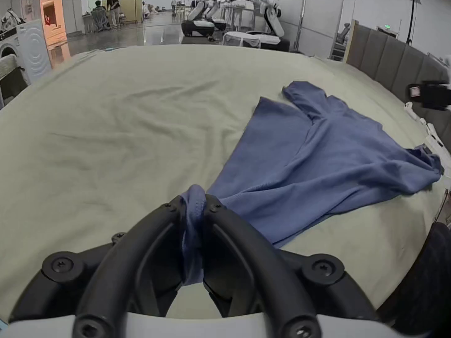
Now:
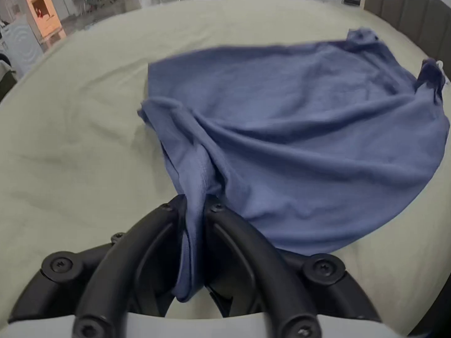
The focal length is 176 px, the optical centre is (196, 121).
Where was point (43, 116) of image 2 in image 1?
[80, 113]
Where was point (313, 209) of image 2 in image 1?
[293, 180]
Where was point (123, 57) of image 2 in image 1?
[154, 83]
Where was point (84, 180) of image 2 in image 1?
[137, 160]
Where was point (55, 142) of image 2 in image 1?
[100, 133]
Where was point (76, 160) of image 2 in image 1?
[127, 147]
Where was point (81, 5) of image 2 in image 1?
[89, 23]
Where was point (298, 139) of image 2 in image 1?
[281, 146]
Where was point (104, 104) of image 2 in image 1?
[147, 114]
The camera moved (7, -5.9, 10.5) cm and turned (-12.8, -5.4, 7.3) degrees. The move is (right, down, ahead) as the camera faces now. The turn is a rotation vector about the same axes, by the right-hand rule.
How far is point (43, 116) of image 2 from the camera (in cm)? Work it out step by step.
Same point in image 1: (80, 113)
Lens distortion: too large to triangulate
Estimated depth: about 27.7 cm
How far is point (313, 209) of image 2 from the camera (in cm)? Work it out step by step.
Same point in image 1: (293, 180)
Lens distortion: too large to triangulate
Estimated depth: about 11.7 cm
